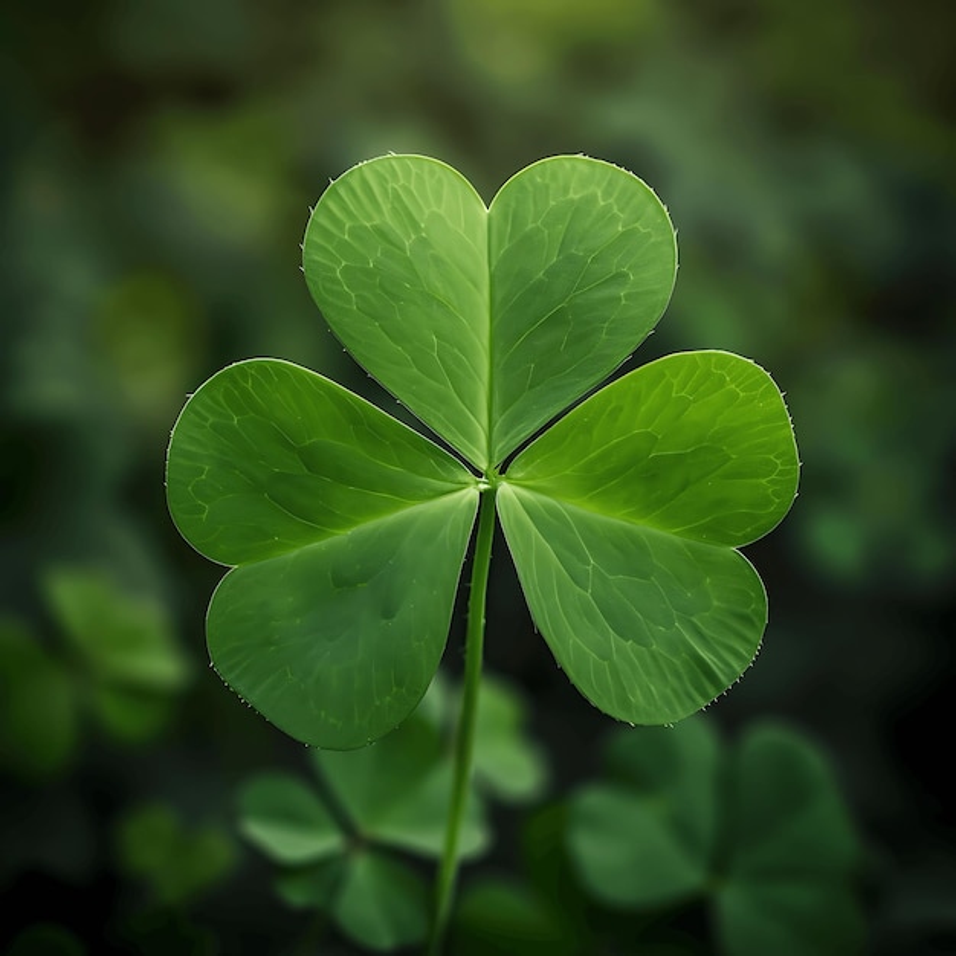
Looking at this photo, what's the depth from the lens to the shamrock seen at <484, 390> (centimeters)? The camera is 9.8 centimeters from the shamrock seen at <484, 390>.
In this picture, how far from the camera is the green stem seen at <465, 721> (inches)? The camera is 3.9 inches from the green stem seen at <465, 721>.
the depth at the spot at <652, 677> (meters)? About 0.094 meters from the camera.
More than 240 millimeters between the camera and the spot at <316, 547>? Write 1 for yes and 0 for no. 0
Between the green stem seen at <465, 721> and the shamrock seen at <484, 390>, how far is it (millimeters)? Around 20 millimeters.
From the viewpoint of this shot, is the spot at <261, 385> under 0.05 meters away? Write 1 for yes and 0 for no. 0
